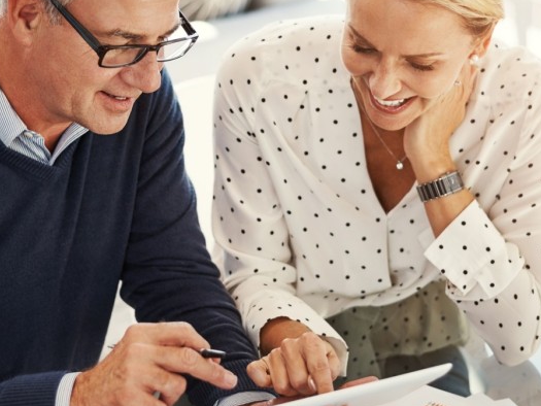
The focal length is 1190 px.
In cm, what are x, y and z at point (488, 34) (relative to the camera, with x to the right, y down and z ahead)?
(26, -20, 144)

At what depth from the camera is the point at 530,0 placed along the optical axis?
11.7 feet

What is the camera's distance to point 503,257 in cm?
146

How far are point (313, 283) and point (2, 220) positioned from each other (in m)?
0.43

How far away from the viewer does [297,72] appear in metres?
1.56

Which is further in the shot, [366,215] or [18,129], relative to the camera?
[366,215]

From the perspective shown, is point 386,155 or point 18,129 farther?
point 386,155

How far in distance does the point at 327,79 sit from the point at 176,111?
20cm

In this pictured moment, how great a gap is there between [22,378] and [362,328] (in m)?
0.47

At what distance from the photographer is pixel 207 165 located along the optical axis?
2309 millimetres

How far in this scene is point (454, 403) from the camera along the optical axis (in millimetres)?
1333

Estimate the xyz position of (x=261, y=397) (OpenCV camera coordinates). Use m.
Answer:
(-0.01, 0.22, 1.36)

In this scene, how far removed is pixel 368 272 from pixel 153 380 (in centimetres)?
48

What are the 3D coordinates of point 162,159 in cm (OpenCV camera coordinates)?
(-14, -6, 152)

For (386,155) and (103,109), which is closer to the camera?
(103,109)

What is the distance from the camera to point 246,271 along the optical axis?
156cm

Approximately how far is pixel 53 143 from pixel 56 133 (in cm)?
1

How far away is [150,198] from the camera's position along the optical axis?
4.99 ft

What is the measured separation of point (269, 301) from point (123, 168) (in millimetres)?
247

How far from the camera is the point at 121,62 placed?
1.29 m

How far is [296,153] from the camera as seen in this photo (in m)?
1.56
